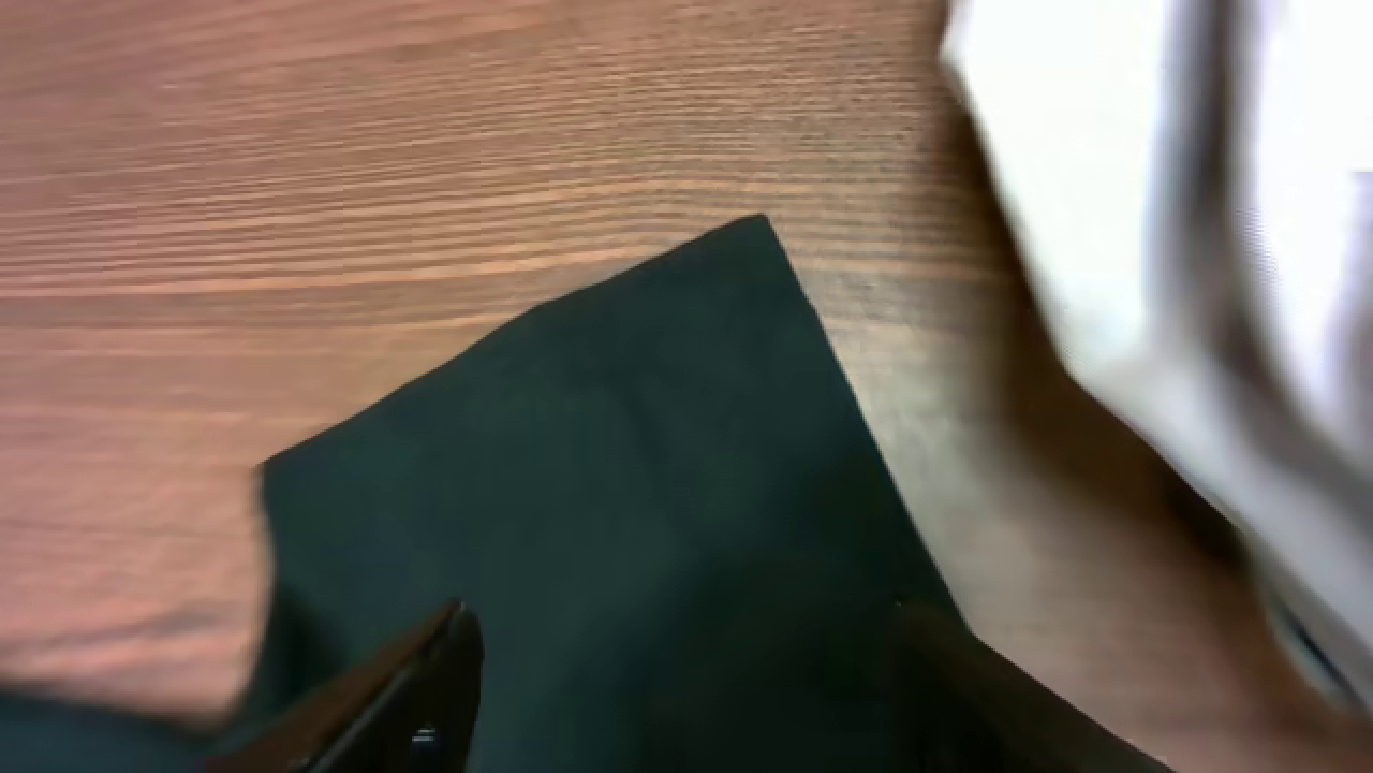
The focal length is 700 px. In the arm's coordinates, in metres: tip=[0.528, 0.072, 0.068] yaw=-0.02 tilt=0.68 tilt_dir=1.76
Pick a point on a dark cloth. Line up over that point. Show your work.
Dark cloth: at (616, 482)
Going straight down, the gripper lands at: (730, 603)
Gap right in the image ≈ -0.028 m
Gap up in the image ≈ 0.028 m
Image right, in the arm's axes = (cos(yaw), sin(yaw)) = (cos(-0.02), sin(-0.02)) = (1.000, -0.020)
Image up, in the arm's axes = (-sin(yaw), cos(yaw)) = (0.020, 1.000)
Move = gap right × image right + gap up × image up = -0.028 × (1.000, -0.020) + 0.028 × (0.020, 1.000) = (-0.027, 0.029) m
Goal = tip + move = (0.528, 0.072) + (-0.027, 0.029) = (0.501, 0.101) m
Distance to move = √((-0.027)² + 0.029²) = 0.040 m
Already lined up (within 0.02 m)? 0.040 ≥ 0.02, so no
